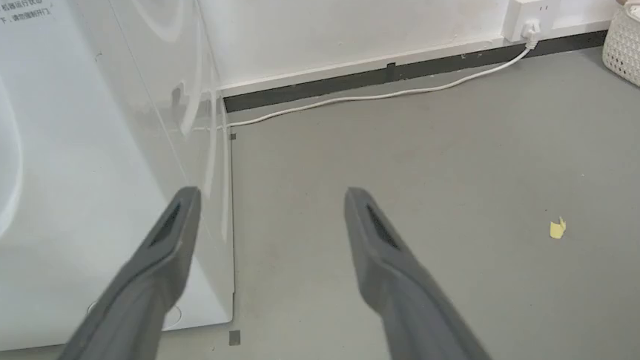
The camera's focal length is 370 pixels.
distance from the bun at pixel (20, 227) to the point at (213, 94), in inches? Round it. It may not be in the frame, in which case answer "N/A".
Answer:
N/A
If you measured straight from the point at (613, 14) to the washing machine at pixel (70, 136) with a ruler, what would you get, in inches? Round it. It may not be in the frame, in which case answer "N/A".
Answer:
44
i need the depth for the point at (601, 269)
Report lengths in inches. Round it.
Answer:
22
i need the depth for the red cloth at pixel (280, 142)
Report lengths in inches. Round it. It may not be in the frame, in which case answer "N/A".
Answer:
N/A
